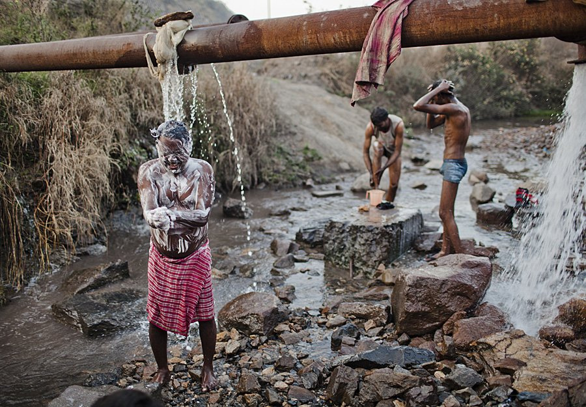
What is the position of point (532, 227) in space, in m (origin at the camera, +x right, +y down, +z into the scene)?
(3.33, 0.33, 6.61)

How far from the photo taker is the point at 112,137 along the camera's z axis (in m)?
7.24

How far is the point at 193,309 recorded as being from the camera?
3.45m

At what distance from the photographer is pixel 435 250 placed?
21.2ft

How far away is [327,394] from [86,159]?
4755mm

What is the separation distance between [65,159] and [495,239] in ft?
19.7

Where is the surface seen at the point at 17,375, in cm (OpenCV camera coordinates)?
(-219, 136, 377)

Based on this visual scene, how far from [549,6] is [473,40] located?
0.44 metres

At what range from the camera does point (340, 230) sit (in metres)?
6.24

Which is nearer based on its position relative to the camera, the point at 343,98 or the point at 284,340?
the point at 284,340

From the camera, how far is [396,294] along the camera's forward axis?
4.50 m

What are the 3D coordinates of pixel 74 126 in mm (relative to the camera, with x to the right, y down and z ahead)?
(-2962, -1042, 6453)

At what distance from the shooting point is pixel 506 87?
71.8 ft

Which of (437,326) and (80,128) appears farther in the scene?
(80,128)

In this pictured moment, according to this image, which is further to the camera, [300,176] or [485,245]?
[300,176]

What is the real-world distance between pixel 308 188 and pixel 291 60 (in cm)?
1011

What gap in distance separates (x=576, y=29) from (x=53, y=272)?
19.1ft

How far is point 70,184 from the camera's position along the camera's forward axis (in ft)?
19.7

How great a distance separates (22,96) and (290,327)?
4.76 m

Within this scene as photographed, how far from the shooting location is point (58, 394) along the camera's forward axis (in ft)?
11.5

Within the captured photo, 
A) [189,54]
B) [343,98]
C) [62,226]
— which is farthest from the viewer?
[343,98]

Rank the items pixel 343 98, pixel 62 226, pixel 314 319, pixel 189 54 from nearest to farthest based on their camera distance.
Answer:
pixel 189 54
pixel 314 319
pixel 62 226
pixel 343 98

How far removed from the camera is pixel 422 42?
123 inches
